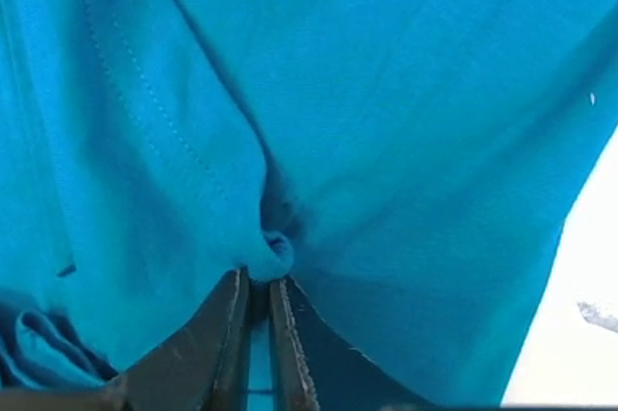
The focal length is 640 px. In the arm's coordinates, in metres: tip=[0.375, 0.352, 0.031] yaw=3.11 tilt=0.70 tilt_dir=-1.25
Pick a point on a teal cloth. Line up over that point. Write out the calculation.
Teal cloth: pixel (130, 55)
Going straight down, the gripper lands at: (261, 282)
Error right in the picture ≈ -0.031 m
Error up in the picture ≈ 0.052 m
Picture right, in the arm's axes = (cos(yaw), sin(yaw)) = (cos(3.11), sin(3.11)) = (-1.000, 0.032)
Picture up, in the arm's axes = (-sin(yaw), cos(yaw)) = (-0.032, -1.000)
Move = error right · picture right + error up · picture up = -0.031 · (-1.000, 0.032) + 0.052 · (-0.032, -1.000) = (0.029, -0.053) m
New position = tip + move = (0.375, 0.352) + (0.029, -0.053) = (0.404, 0.299) m
Length of the move = √(0.029² + (-0.053)²) = 0.060 m
Lined up to begin with (within 0.02 m)? 0.060 ≥ 0.02, so no
